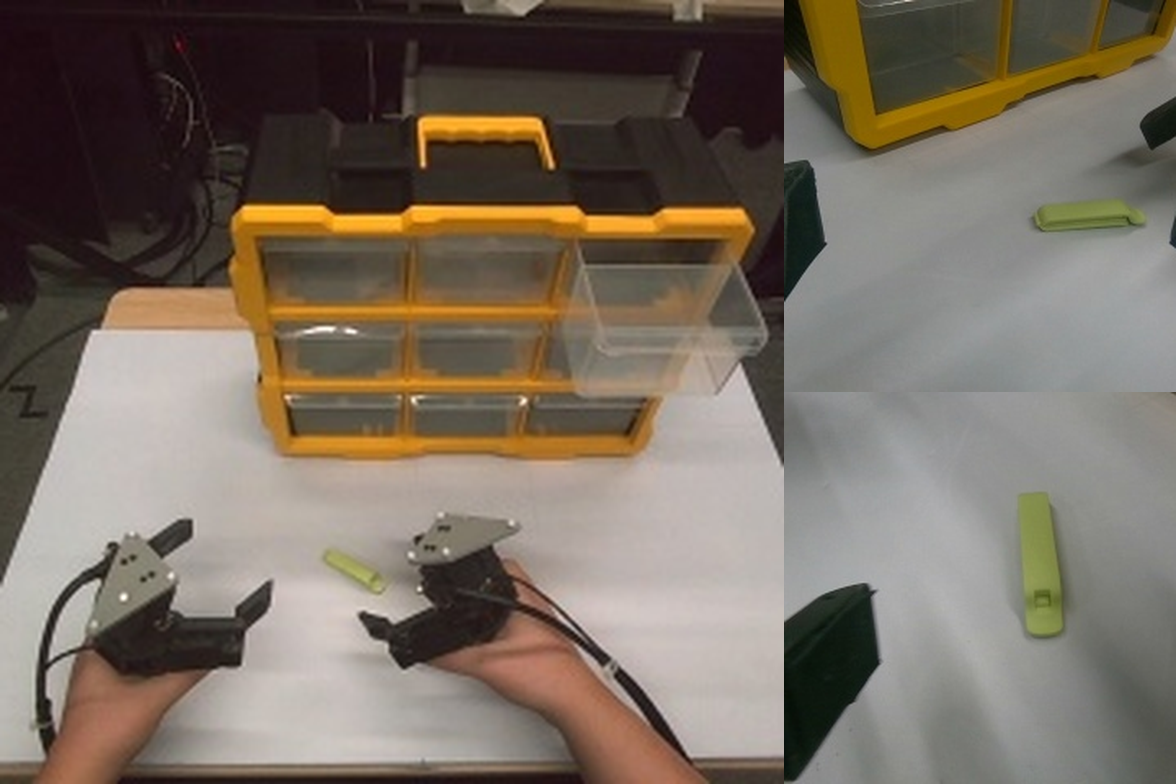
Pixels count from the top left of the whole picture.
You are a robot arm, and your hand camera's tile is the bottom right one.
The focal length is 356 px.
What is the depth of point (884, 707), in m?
0.117
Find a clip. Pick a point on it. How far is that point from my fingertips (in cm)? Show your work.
Where the fingertips would meet: at (1041, 608), depth: about 11.2 cm
Clip: at (1041, 562), depth: about 13.2 cm
Ahead = object depth - fingertip depth = 13.2 - 11.2 = 2.0 cm
Right of the fingertips: about 0.1 cm
Down from the fingertips: about -1.6 cm
Distance = sqrt(ahead^2 + right^2 + down^2) = sqrt(2.0^2 + 0.1^2 + (-1.6)^2) = 2.6 cm
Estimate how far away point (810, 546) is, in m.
0.155
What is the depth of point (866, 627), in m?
0.083
